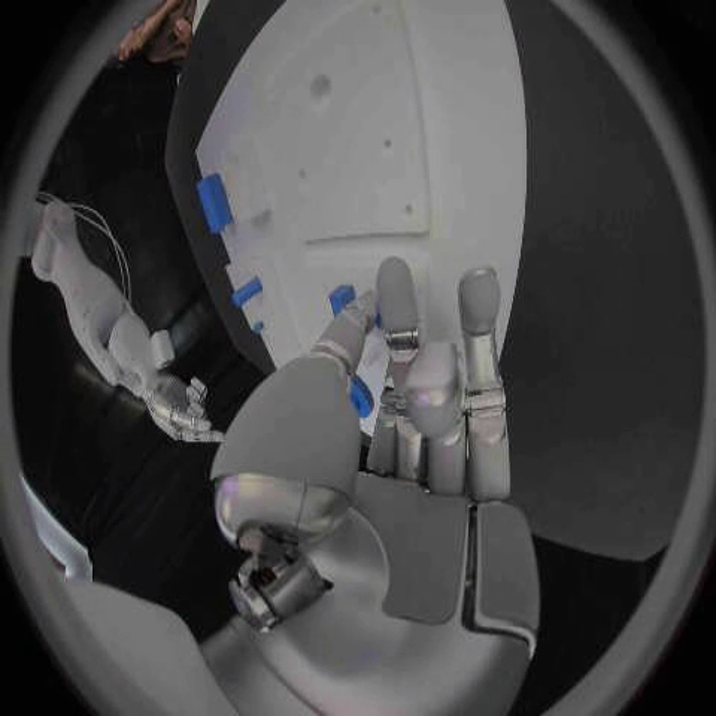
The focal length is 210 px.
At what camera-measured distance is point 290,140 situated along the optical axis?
114mm

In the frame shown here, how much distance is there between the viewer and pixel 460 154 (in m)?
0.077

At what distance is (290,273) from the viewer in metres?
0.201

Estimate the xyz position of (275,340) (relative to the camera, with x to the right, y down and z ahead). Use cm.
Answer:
(-14.2, -2.3, 31.8)

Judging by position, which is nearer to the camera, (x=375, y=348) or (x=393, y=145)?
(x=393, y=145)

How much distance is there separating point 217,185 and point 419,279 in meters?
0.251

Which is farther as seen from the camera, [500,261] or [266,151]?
[266,151]

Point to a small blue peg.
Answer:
(340, 300)

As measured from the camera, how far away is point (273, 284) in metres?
0.225

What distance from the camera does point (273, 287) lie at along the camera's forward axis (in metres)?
0.229

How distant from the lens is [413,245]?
0.391 feet

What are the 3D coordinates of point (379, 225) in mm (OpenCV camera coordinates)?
(12, -67, 118)

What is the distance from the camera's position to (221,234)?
25.9 cm

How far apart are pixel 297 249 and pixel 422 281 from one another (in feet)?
0.391

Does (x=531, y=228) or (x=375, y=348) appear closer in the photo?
(x=531, y=228)

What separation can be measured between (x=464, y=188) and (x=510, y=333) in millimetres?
81

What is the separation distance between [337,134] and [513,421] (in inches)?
8.89

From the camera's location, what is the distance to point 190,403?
0.293 m
